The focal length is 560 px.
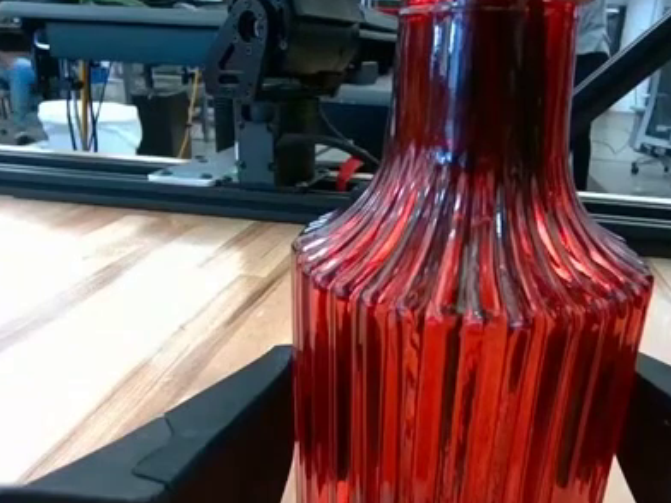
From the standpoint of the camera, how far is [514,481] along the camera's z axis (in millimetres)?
74

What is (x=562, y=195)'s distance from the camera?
0.249 ft

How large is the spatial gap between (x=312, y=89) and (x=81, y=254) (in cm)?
17.9

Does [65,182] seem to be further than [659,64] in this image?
Yes

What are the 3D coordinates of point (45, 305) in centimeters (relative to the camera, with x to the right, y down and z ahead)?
(-13.1, 2.5, 26.9)

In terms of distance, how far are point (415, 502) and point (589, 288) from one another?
0.128 feet

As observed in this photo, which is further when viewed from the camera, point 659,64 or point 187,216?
point 187,216

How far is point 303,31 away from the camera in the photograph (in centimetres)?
34.4

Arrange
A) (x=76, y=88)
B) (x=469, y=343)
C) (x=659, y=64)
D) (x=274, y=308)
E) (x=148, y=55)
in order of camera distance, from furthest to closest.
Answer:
(x=76, y=88)
(x=148, y=55)
(x=659, y=64)
(x=274, y=308)
(x=469, y=343)

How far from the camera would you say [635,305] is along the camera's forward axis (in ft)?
0.239

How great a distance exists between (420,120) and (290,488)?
0.116 metres

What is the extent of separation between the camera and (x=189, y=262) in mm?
320

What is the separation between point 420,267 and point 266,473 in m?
0.040

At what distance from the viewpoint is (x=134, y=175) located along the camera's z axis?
43.4cm

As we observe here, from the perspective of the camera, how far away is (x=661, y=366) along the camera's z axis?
0.088 m

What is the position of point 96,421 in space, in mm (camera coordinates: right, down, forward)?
(-76, 55, 187)

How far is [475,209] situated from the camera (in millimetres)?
73

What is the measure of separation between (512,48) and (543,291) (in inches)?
1.24

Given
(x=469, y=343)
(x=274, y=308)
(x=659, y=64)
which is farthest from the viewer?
(x=659, y=64)

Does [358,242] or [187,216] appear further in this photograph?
[187,216]

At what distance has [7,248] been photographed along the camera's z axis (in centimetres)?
33.7

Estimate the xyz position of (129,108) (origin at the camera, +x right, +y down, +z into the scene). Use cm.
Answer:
(-102.4, -71.7, 295.9)

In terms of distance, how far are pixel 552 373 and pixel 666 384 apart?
0.025 meters
